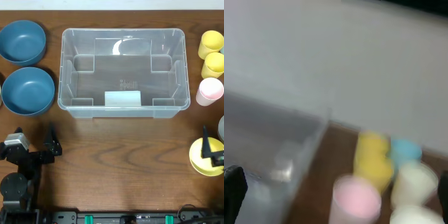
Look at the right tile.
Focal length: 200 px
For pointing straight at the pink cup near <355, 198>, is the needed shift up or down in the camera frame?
down
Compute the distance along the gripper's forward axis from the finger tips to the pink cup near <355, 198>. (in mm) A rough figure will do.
183 millimeters
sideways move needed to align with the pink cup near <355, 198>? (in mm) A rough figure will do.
27 millimeters right
